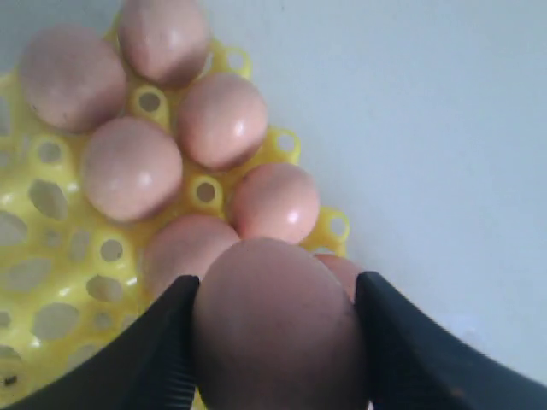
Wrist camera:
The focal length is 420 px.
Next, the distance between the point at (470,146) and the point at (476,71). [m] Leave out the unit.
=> 0.057
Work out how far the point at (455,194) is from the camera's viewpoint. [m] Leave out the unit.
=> 0.291
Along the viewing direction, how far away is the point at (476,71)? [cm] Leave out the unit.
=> 30.9
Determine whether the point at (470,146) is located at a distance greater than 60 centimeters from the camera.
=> no
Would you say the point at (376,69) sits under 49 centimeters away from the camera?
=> yes
